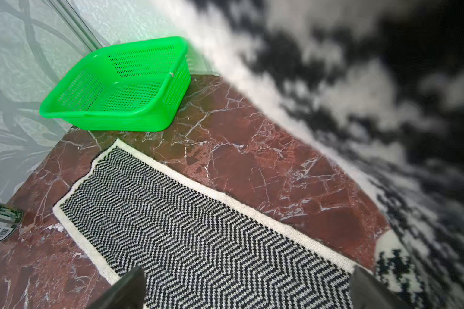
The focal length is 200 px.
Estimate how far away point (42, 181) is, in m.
0.523
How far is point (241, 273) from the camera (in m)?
0.303
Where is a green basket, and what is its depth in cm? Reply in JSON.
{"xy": [123, 89], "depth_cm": 64.5}
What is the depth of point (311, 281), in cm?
27.7
